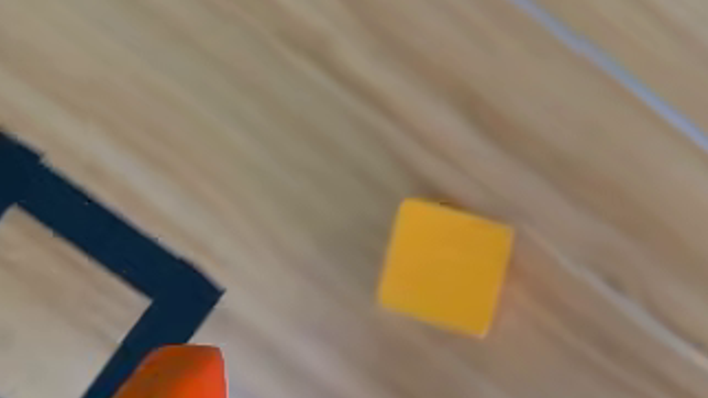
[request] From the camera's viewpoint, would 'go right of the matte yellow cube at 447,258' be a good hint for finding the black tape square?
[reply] no
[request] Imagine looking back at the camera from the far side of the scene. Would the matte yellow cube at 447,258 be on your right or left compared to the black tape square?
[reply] left
